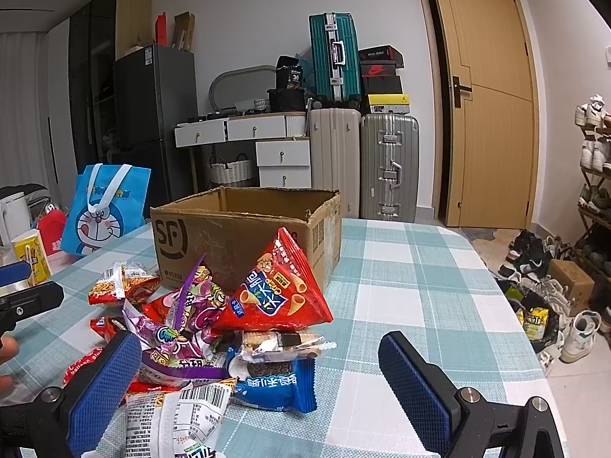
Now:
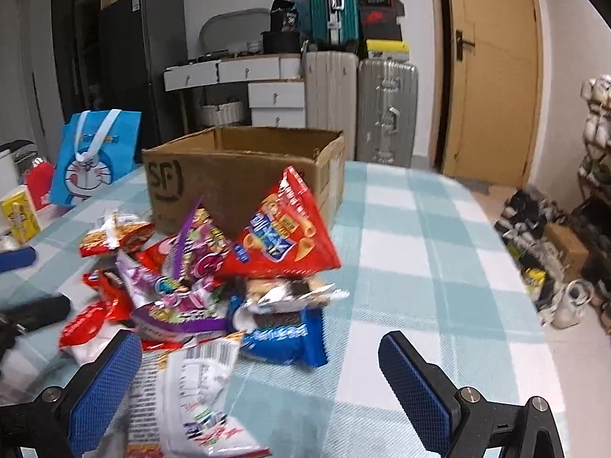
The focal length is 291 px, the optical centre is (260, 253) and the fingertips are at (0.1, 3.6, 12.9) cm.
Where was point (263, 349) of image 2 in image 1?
[255, 395]
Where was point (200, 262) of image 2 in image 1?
[199, 315]
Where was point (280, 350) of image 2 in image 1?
[272, 397]
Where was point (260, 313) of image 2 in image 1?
[253, 363]
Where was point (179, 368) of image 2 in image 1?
[174, 407]
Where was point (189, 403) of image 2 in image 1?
[181, 436]
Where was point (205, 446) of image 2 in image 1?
out of view
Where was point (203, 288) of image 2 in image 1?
[202, 340]
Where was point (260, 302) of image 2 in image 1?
[253, 352]
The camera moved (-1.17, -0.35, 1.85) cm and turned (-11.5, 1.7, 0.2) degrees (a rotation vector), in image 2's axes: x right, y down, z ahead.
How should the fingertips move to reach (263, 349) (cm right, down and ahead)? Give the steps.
Same point in image 1: (255, 395)
Lens distortion: too large to triangulate
Estimated depth ≈ 20.5 cm
Right of the camera ≈ 0.2 cm
Down from the camera ≈ 7.0 cm
Offset = (right, down, depth) - fingertips = (0.2, 7.0, 20.5) - (0.1, 3.6, 12.9) = (0.1, 3.4, 7.6) cm
Between the fingers? no
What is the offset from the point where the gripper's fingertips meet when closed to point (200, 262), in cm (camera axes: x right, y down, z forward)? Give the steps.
Same point in image 1: (199, 315)
Lens distortion: small
With the camera's turn undone = (199, 315) rotated by (11.5, -1.7, -0.2) degrees = (191, 256)
Disparity in x = 191 - 200 = -9 px, too small to triangulate
Estimated depth ≈ 24.8 cm
Right of the camera = (x - centre x) * depth / focal length = (200 - 260) * 24.8 / 291 = -5.1 cm
Down from the camera = (y - centre y) * depth / focal length = (262 - 253) * 24.8 / 291 = 0.8 cm
Offset = (right, down, depth) - fingertips = (-5.1, 0.8, 24.8) - (0.1, 3.6, 12.9) = (-5.2, -2.8, 11.9) cm
Between the fingers? no
